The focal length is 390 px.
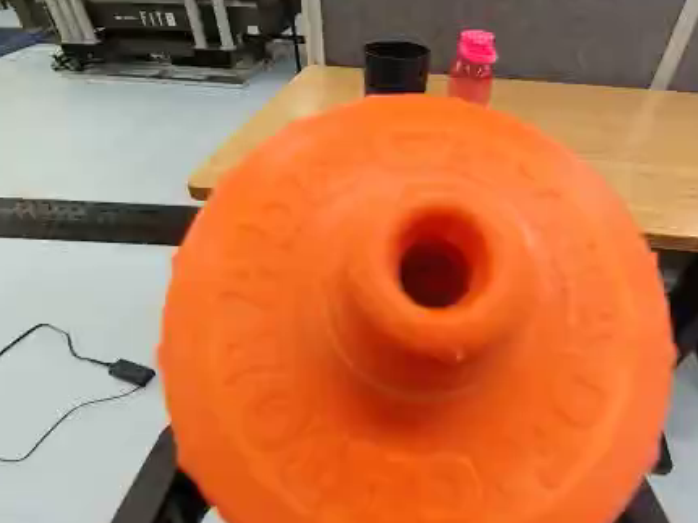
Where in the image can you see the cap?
(541, 323)

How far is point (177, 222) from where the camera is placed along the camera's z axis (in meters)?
1.746

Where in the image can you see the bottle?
[332, 420]

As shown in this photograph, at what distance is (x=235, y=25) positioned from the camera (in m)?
2.733

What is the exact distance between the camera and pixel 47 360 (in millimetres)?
1263

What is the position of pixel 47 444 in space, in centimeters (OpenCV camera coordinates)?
(-76.1, 46.5, 106.6)

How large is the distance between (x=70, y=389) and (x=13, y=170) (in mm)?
1591

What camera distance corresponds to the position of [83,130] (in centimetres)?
251.2

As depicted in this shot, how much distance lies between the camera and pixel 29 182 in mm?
2068

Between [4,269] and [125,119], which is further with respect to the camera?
[125,119]

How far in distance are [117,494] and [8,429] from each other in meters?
0.394

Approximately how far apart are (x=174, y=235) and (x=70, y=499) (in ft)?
3.219

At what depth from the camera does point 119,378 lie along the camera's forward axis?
46.88 inches

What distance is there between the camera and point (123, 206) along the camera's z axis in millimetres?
1860

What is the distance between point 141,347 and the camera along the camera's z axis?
50.13 inches

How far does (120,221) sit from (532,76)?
5.576ft

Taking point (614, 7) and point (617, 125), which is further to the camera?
point (614, 7)

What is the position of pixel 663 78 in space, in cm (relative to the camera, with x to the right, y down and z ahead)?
(77.6, -45.5, 85.7)

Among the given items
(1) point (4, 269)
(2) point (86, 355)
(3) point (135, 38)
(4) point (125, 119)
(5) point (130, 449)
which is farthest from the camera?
(3) point (135, 38)
